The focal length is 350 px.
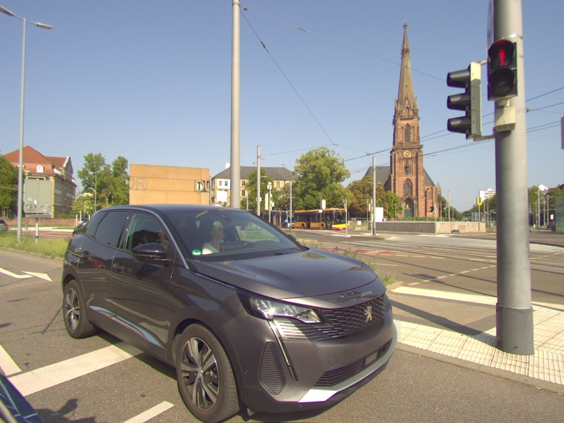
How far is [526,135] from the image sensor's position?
3661mm

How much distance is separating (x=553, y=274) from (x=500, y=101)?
26.7ft

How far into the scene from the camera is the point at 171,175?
137 feet

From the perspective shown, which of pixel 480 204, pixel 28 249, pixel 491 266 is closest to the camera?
pixel 491 266

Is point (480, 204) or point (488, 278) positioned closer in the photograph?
point (488, 278)

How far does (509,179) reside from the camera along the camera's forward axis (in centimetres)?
373

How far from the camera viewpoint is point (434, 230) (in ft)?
139

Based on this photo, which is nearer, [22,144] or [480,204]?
[22,144]

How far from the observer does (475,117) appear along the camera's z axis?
12.9ft

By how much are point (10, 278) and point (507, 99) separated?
1083 centimetres

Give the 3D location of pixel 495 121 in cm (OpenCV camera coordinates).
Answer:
(236, -97, 390)

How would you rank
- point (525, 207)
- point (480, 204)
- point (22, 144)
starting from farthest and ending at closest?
point (480, 204) > point (22, 144) > point (525, 207)

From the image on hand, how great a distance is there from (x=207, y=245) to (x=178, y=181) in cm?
3939

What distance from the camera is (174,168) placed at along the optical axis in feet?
138

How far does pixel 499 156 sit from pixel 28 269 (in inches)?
477

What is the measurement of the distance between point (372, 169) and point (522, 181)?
29.7 metres

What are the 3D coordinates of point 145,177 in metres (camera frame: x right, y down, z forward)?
(-15.88, -3.89, 40.78)

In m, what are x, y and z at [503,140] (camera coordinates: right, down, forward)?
(2.37, -0.74, 3.78)

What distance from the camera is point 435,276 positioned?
9632 mm

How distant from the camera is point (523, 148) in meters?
3.69

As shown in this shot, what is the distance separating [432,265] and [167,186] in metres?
35.6

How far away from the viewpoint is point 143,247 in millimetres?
4142

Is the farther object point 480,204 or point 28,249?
point 480,204
